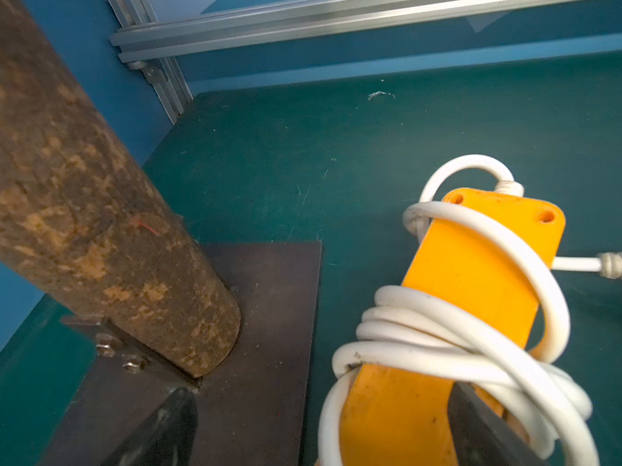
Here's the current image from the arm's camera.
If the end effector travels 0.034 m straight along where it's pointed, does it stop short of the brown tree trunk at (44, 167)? No
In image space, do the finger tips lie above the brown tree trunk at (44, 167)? No
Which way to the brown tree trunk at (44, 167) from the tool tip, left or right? Left
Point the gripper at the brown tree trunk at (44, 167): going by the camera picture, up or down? Up
